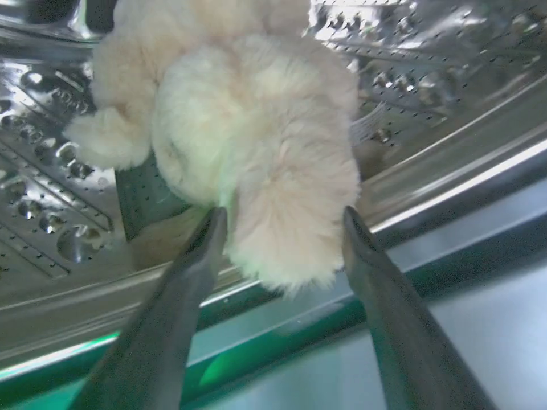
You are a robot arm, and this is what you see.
> Estimate the true distance between pixel <284, 388> and pixel <413, 249>. Give it in millimeters. Number only.
71
> What depth does the camera see pixel <355, 356> at (millimeters)? Number only.
102
> Compute the norm of the vector from pixel <404, 179> to pixel <101, 329>. Give it in millimeters. Number only.
133
